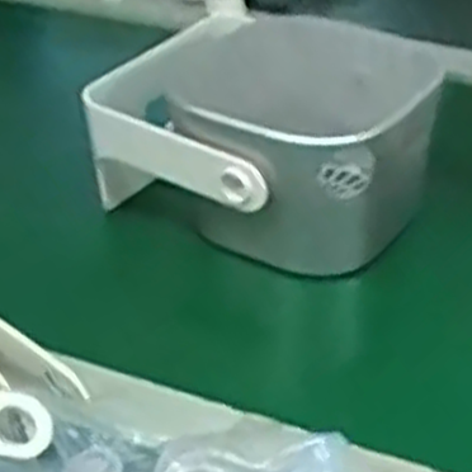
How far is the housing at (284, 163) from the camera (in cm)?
63.6
